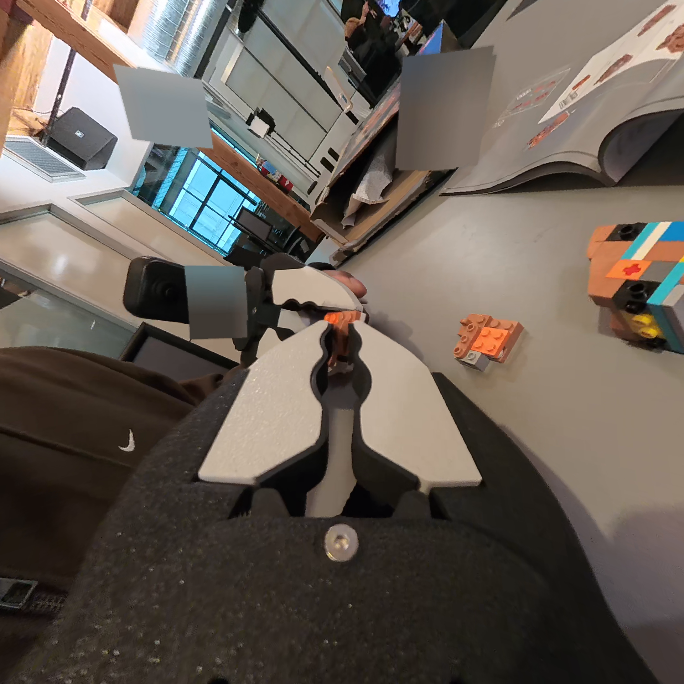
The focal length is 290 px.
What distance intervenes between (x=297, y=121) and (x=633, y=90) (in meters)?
6.083

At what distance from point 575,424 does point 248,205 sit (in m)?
5.304

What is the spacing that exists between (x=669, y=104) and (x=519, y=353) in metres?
0.115

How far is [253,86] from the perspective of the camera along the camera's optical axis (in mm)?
4657

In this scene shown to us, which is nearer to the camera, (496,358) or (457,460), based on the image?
(457,460)

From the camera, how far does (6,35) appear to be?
6.486ft

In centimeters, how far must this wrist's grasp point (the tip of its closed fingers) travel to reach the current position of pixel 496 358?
8.9

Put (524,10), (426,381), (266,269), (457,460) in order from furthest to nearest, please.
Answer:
1. (524,10)
2. (266,269)
3. (426,381)
4. (457,460)

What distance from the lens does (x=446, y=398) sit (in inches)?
3.38

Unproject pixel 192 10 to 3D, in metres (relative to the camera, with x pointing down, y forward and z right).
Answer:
(-3.871, 3.351, -1.749)

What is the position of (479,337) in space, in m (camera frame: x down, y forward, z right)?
(-0.003, 0.169, 0.081)

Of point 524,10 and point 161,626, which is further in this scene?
point 524,10

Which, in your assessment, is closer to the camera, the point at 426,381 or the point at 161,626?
the point at 161,626

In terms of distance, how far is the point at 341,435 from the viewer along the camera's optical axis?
0.241 m

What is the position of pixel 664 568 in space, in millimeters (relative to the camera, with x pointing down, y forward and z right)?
(67, 86, 96)

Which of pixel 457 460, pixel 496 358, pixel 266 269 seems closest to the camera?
pixel 457 460

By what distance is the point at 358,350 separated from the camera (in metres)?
0.109

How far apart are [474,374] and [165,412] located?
0.976 ft

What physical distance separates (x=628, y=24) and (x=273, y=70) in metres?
6.151

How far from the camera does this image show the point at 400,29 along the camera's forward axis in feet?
10.621

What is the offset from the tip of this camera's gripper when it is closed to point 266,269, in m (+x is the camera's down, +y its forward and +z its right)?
(-0.050, 0.088, -0.061)

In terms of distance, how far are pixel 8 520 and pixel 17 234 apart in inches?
124.71

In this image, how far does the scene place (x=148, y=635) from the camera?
0.131 ft

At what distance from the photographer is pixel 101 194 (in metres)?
3.115

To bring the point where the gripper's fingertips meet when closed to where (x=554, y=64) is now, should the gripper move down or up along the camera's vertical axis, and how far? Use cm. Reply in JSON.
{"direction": "up", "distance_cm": 26.0}

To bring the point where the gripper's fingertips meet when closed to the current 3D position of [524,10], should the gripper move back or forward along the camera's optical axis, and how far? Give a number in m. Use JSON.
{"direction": "forward", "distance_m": 0.270}

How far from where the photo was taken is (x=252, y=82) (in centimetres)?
463.5
